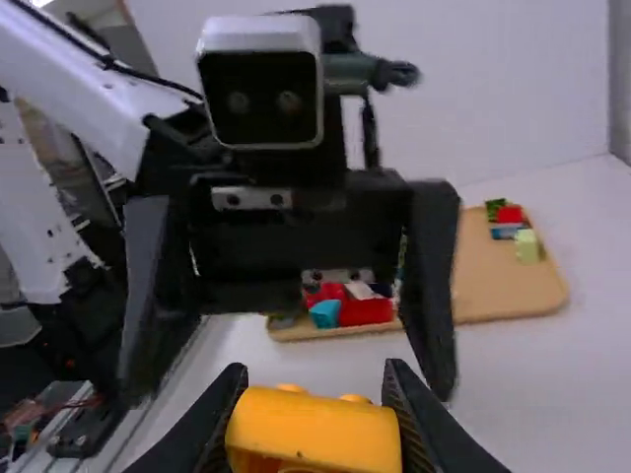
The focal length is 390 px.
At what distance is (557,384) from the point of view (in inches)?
13.63

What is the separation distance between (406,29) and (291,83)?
0.62m

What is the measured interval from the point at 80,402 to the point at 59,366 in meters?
0.08

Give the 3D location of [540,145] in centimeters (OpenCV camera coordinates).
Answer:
(41.0, -17.5, 70.1)

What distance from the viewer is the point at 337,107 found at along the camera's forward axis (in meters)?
0.16

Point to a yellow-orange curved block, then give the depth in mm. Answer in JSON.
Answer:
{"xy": [314, 429], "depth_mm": 69}

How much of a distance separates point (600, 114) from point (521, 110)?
0.13 meters

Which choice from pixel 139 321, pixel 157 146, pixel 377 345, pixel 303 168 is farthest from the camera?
pixel 377 345

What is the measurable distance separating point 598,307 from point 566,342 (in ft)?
0.20

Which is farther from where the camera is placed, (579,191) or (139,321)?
(579,191)

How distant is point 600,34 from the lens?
601mm

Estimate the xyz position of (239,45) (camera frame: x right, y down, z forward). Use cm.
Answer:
(-2.5, -6.2, 12.2)

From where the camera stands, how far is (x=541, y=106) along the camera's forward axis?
66.9 centimetres

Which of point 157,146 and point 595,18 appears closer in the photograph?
point 157,146

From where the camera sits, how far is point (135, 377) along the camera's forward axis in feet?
0.40

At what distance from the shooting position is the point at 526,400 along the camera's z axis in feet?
1.13

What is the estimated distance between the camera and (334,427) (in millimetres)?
70

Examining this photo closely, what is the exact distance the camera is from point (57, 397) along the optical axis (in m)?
0.52
